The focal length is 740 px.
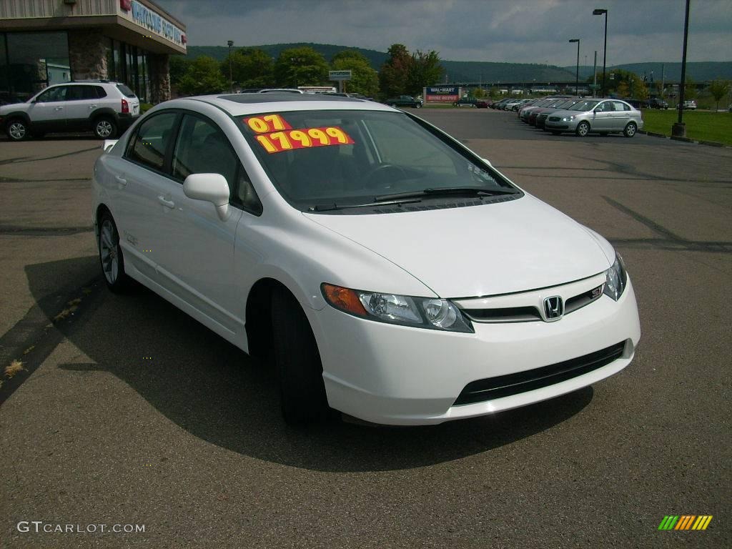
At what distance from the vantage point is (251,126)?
13.9ft

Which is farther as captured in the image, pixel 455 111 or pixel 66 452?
pixel 455 111

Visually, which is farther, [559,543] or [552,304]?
[552,304]

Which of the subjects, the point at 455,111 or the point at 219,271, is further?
the point at 455,111

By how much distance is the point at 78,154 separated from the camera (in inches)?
699

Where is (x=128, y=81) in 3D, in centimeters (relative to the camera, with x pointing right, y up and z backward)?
(-1154, 935, -3597)

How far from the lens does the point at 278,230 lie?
362 cm

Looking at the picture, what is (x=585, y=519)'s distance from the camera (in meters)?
2.86

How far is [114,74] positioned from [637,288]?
101 feet

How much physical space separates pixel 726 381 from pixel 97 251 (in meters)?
5.69

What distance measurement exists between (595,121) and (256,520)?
2977 cm

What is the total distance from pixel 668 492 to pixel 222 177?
2548mm

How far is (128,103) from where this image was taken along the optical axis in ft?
72.1

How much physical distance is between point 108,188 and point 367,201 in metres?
2.61

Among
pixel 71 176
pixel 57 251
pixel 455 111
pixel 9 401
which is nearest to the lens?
pixel 9 401

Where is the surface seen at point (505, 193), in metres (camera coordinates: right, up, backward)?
(0.82, 0.48, -4.38)

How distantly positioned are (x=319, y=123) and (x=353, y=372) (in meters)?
1.87

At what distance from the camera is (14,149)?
63.2 ft

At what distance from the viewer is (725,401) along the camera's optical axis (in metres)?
3.92

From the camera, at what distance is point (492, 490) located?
3064 mm

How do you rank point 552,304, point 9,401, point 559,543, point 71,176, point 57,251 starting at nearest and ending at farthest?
1. point 559,543
2. point 552,304
3. point 9,401
4. point 57,251
5. point 71,176

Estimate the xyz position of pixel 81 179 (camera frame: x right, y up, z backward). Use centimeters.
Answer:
(-497, 165, -1292)

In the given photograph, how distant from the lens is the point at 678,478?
10.3 ft
